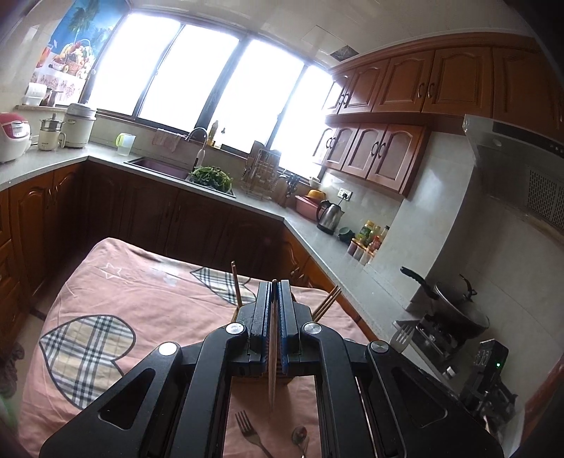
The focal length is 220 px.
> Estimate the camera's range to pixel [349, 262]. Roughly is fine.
~1.1 m.
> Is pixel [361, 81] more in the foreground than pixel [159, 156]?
Yes.
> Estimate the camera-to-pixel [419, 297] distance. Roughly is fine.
~0.8 m.
